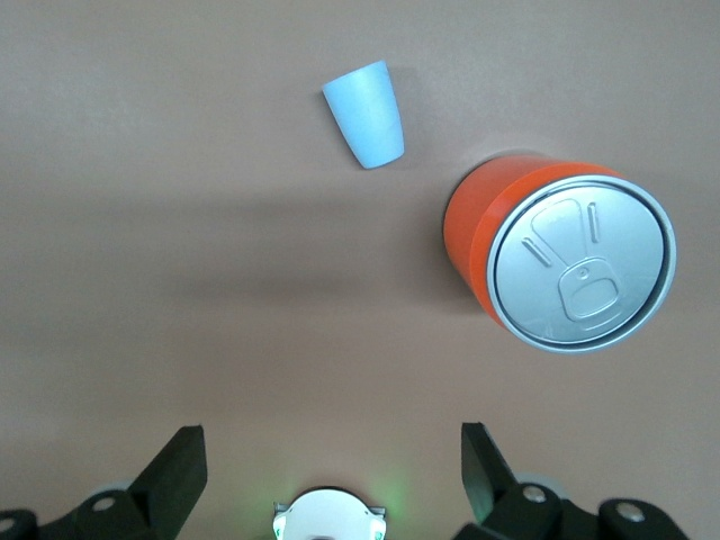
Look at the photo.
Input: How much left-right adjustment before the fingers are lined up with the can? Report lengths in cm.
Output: 18.7 right
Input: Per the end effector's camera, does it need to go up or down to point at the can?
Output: up
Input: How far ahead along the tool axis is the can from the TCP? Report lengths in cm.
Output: 21.7
